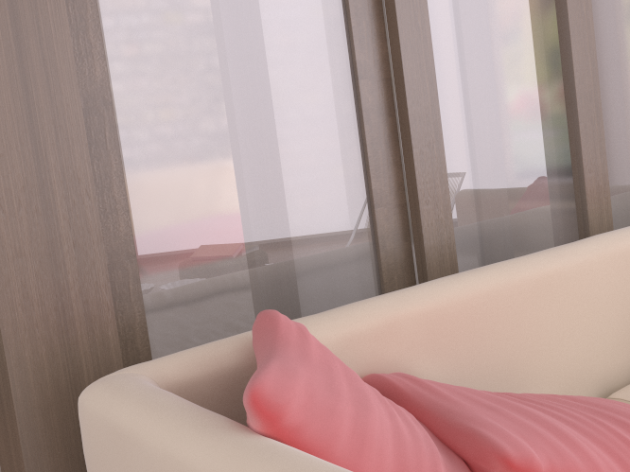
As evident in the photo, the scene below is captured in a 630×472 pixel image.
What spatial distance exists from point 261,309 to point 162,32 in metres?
0.62

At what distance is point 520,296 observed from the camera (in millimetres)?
1757

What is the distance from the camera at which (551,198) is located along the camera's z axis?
7.43ft

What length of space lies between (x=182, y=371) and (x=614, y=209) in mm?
1470

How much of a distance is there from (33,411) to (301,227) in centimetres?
71

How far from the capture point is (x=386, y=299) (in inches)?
62.7

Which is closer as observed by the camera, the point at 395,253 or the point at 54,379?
the point at 54,379

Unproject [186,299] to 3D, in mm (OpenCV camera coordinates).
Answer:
(-263, 130, 1711)

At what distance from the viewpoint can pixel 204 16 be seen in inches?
67.5

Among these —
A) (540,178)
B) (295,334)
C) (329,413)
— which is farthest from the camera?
(540,178)

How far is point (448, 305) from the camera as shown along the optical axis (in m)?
1.64

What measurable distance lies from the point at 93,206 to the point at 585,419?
0.89 metres

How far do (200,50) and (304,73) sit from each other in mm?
259

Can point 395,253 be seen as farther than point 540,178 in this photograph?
No

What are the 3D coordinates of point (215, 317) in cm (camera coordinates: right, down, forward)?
(-21, 17, 175)

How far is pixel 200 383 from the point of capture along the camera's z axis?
1343mm

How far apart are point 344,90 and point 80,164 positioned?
2.30 feet

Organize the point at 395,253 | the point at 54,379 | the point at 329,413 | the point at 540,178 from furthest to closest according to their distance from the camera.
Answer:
the point at 540,178 > the point at 395,253 > the point at 54,379 > the point at 329,413

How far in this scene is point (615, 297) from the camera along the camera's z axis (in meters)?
1.93

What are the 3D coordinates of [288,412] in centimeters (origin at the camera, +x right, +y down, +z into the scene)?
(-3, 20, 97)

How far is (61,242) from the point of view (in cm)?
144

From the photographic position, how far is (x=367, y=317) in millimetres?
1540

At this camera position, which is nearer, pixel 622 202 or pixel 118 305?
pixel 118 305
